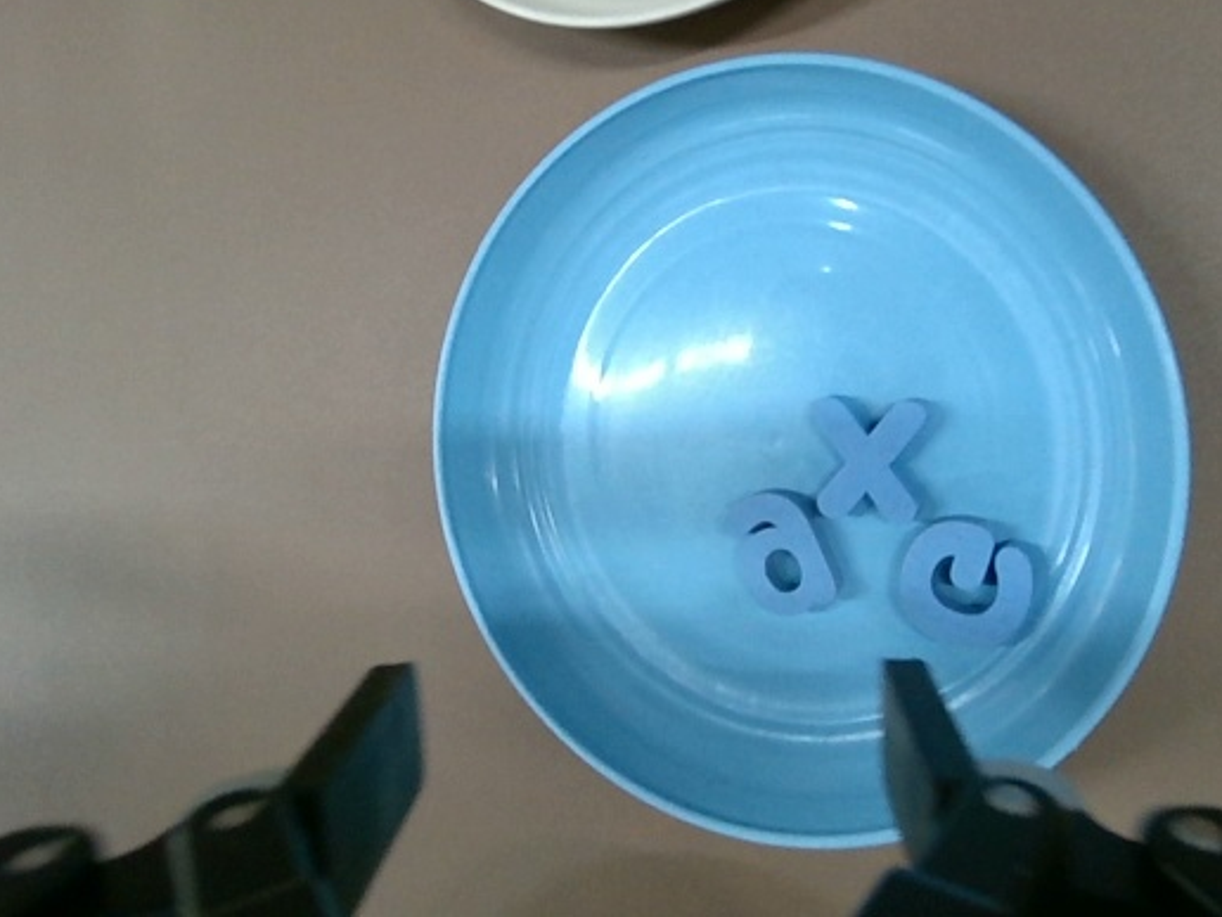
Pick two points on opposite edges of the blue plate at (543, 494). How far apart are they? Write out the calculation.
Real size ≈ 20.0 cm
Edges: (470, 603), (1149, 288)
Size in pixels = √((1149 − 470)² + (603 − 288)²) = 749 px
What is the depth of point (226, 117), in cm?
35.3
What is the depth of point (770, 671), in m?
0.253
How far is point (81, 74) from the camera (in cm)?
38.8
